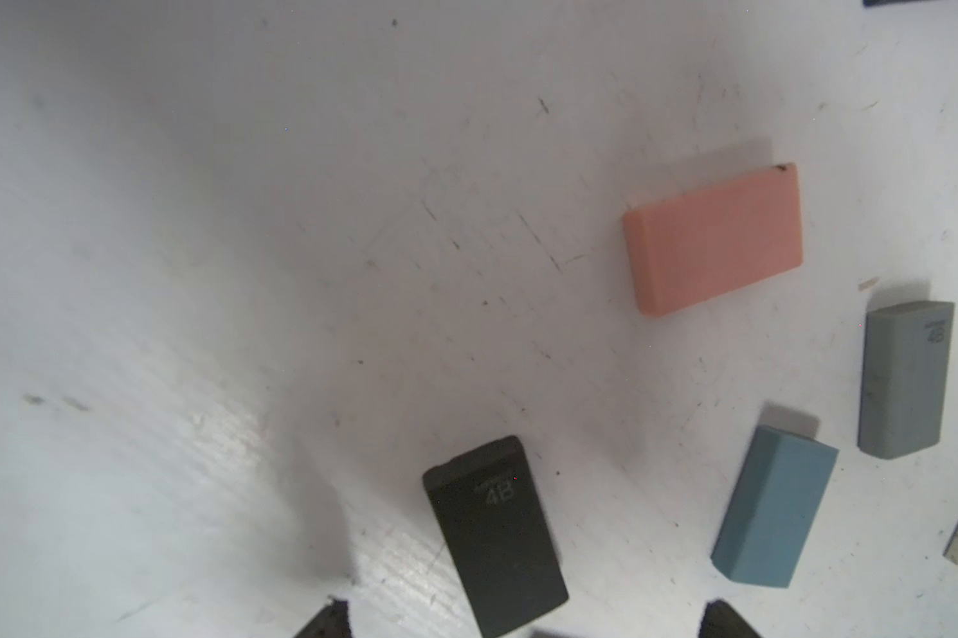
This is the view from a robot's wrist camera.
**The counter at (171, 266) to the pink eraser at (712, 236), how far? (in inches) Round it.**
5in

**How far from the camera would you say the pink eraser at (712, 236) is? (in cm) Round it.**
11cm

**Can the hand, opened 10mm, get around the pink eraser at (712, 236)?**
no

